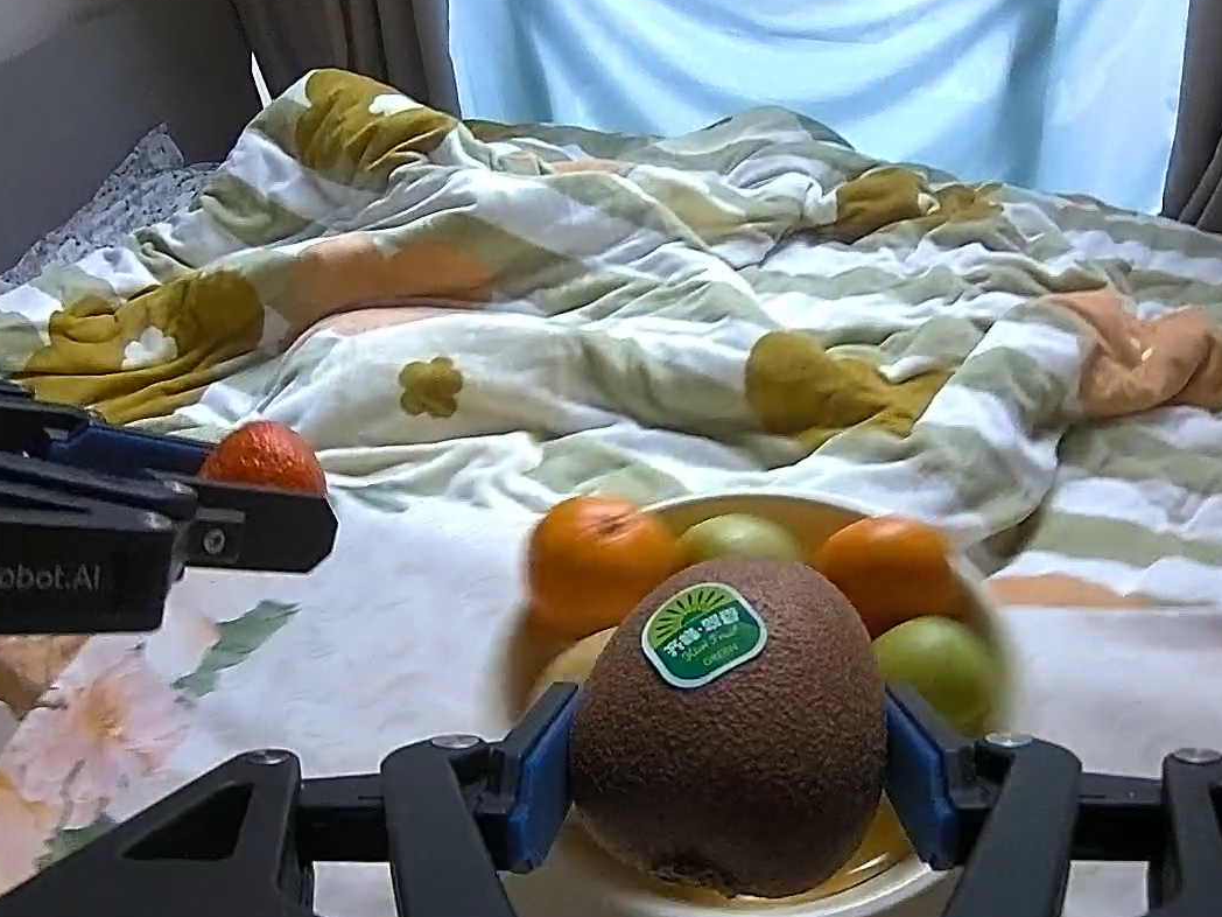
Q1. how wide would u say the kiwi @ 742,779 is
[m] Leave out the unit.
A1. 0.043

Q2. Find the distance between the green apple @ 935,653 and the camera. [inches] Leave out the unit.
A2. 11.3

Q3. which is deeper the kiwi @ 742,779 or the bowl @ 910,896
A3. bowl

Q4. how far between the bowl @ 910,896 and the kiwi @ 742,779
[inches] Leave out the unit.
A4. 6.6

